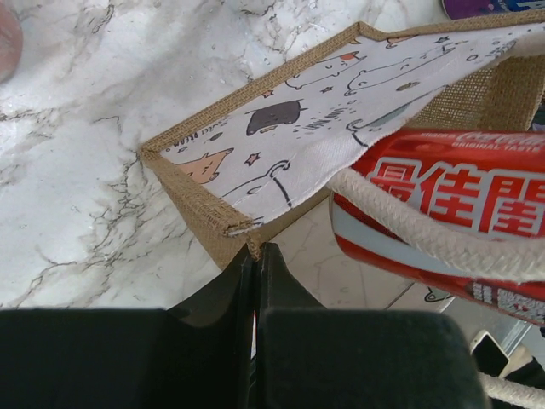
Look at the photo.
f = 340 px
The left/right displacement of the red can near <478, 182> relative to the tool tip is 68 mm to the right.
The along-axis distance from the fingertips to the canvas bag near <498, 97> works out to 91 mm.
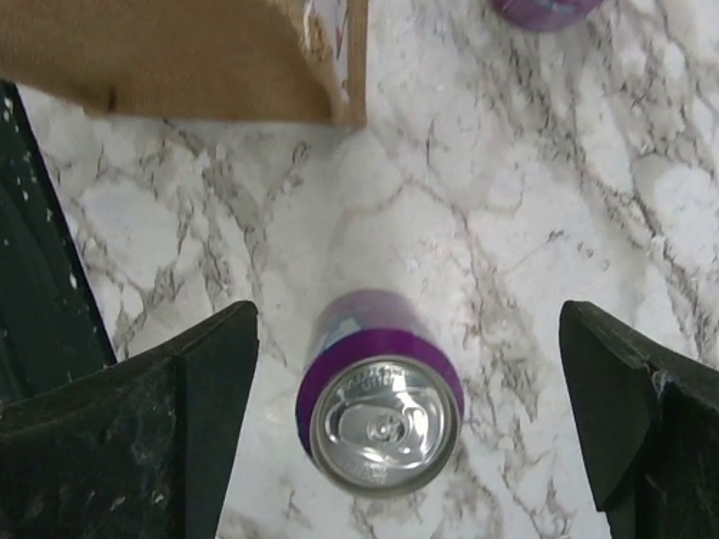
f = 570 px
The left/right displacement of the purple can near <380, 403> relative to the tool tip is 12 mm to the left.
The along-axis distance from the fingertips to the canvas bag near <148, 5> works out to 85 mm.
